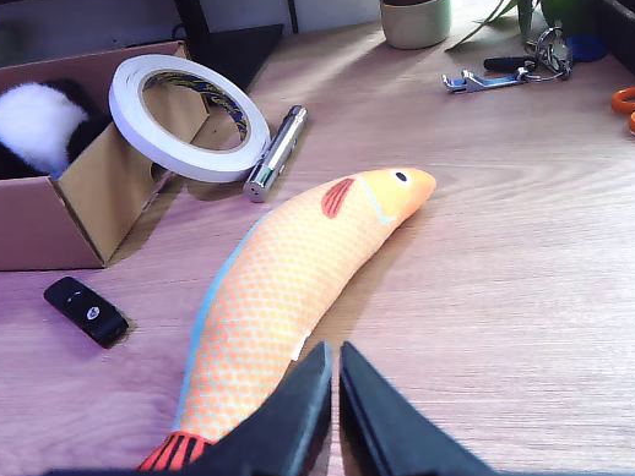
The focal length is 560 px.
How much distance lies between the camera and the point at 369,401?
3.91 inches

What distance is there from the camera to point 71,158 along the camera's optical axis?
427 mm

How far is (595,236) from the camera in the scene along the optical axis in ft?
0.959

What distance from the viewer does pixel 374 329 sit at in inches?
10.78

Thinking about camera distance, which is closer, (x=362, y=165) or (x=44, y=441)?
(x=44, y=441)

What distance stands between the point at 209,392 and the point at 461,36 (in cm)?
44.4

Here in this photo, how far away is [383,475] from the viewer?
0.261 feet

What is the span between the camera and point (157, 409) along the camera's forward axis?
0.264 meters

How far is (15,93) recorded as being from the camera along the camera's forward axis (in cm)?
44.3

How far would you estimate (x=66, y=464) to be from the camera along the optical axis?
0.821 feet

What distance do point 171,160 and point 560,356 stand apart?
258 millimetres

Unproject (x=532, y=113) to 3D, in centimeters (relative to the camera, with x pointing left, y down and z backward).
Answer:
(-15.5, -9.0, -40.1)

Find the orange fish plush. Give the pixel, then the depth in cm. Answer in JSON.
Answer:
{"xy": [282, 290], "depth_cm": 24.5}

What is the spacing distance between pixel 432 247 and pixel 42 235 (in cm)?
23.6

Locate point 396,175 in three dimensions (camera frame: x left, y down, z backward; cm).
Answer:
(-4.5, -3.6, -31.7)

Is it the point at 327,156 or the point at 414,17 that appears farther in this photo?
the point at 414,17

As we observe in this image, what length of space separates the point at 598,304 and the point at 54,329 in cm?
28.9

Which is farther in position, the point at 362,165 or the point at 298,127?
the point at 298,127
